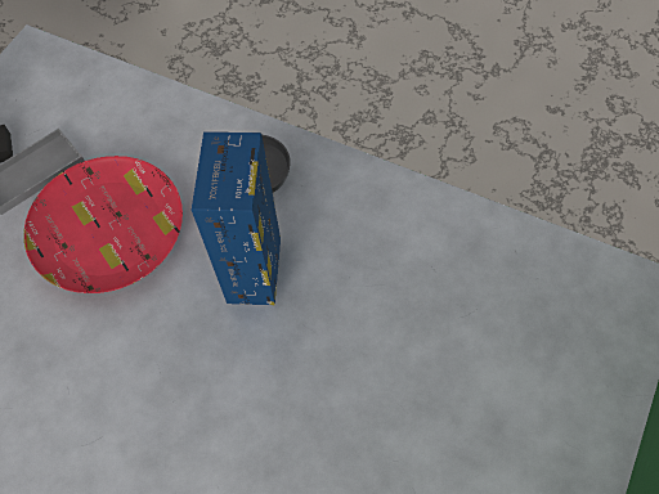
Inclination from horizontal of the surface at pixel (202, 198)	0 degrees
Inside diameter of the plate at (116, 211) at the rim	20 centimetres
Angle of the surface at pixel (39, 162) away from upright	90 degrees
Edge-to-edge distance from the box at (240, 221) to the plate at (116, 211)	7 centimetres
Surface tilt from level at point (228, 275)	90 degrees
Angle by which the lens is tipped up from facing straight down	28 degrees
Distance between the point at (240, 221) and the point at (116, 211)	31 centimetres
